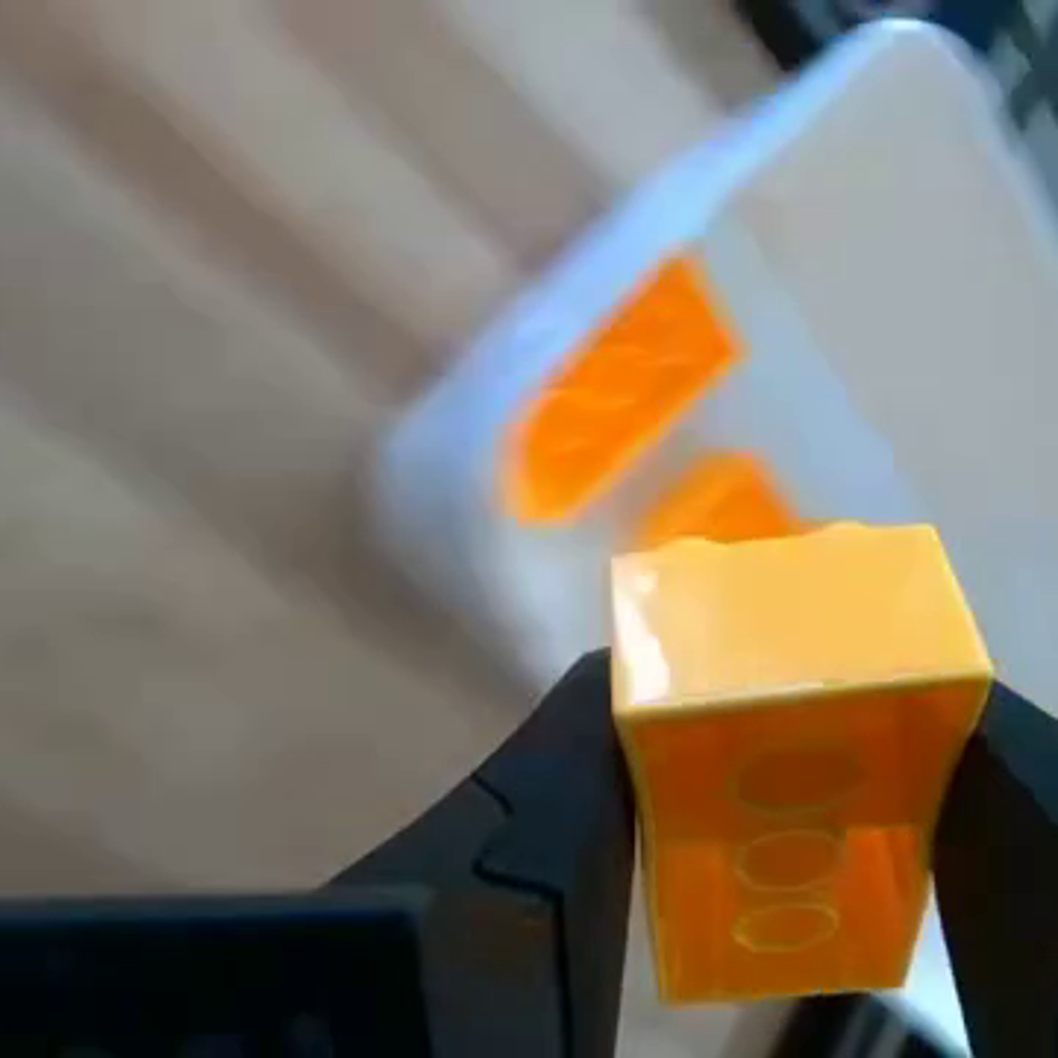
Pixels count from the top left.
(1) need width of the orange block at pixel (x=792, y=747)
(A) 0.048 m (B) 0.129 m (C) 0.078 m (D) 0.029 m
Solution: (D)
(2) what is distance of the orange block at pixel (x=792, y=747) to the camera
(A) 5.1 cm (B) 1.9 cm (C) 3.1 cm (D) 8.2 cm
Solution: (D)
